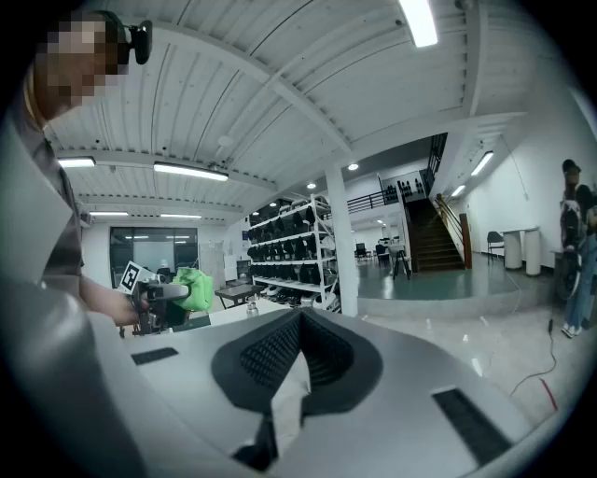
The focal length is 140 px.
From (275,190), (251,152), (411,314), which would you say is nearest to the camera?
(411,314)

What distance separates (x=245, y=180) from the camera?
2751 millimetres

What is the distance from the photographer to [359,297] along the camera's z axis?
222.4 cm

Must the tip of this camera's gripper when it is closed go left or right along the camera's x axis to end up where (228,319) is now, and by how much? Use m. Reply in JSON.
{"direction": "left", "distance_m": 0.491}

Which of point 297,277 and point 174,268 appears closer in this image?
point 297,277

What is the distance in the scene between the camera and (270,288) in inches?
123.33

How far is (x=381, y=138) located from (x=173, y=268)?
715.4 cm

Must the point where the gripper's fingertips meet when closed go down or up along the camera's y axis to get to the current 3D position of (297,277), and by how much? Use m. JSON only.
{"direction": "down", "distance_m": 0.659}

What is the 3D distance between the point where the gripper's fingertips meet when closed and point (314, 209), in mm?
2012

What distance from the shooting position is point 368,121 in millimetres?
1619

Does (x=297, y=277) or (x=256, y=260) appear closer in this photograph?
(x=297, y=277)

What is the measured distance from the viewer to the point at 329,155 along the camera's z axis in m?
2.378

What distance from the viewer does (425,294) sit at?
169.2 centimetres

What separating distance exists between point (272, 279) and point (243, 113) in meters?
2.814

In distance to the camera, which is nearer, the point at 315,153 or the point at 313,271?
the point at 313,271

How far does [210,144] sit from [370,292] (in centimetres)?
367.8

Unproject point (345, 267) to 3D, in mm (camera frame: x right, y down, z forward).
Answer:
(713, 469, 2237)

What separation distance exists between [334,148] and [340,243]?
1.707m

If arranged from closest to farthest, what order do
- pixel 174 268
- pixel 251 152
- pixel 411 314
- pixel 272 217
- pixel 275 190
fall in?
pixel 411 314
pixel 251 152
pixel 272 217
pixel 275 190
pixel 174 268

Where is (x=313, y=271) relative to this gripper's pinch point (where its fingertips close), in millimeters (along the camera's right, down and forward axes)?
(174, 409, 1876)

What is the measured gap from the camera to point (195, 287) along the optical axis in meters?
0.243

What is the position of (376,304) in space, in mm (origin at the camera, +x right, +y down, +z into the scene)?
(1189, 1057, 1992)

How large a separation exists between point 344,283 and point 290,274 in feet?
2.979

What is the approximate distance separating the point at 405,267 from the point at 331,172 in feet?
8.540

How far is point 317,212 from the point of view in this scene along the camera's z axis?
2425 mm

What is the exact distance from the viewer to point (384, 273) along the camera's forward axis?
3.640m

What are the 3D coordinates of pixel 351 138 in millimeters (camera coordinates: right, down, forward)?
(819, -1679, 1999)
